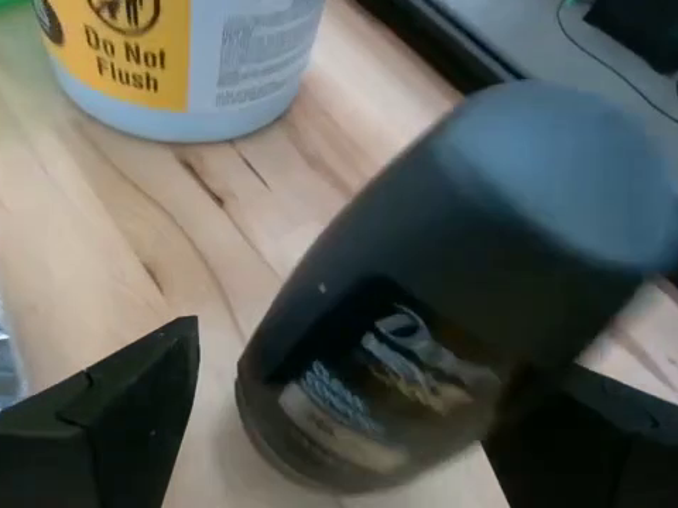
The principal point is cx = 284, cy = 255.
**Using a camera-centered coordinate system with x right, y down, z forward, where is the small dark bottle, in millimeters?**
[23, 2, 57]

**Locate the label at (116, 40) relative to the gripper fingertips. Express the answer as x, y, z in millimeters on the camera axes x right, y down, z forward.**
[-62, -85, 31]

